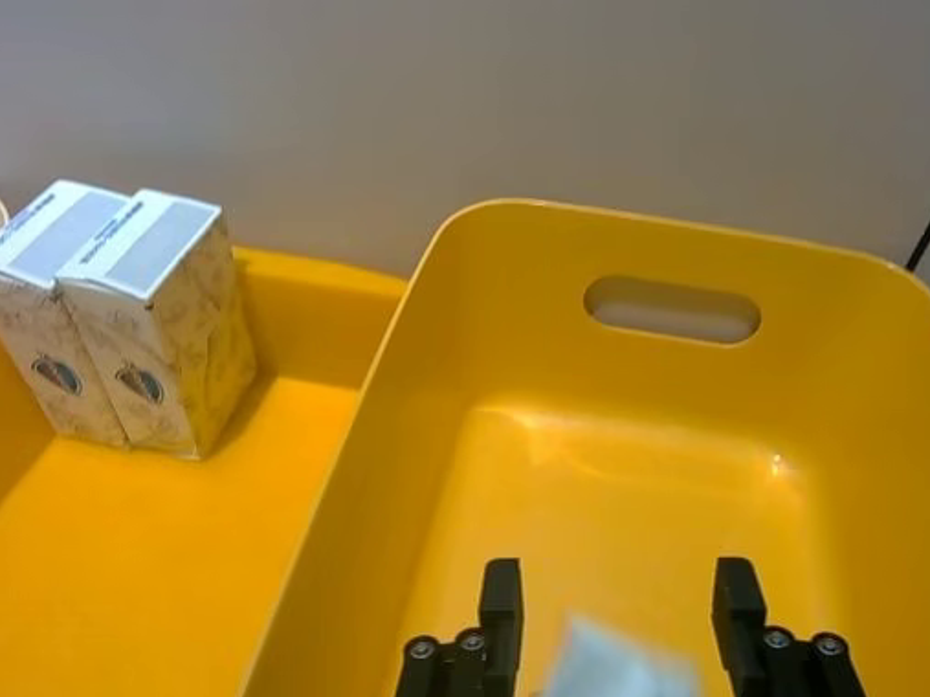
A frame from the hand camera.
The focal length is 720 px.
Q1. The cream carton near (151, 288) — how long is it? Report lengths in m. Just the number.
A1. 0.103

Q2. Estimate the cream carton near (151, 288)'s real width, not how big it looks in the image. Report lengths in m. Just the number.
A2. 0.064

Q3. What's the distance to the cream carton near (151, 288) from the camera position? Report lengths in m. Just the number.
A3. 0.260

